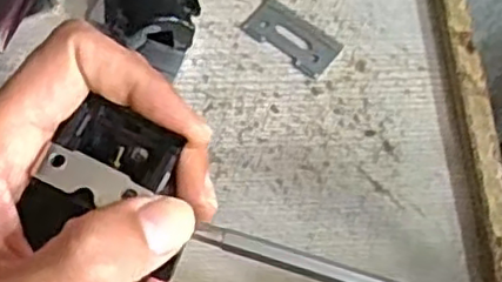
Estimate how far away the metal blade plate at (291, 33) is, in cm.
33.9
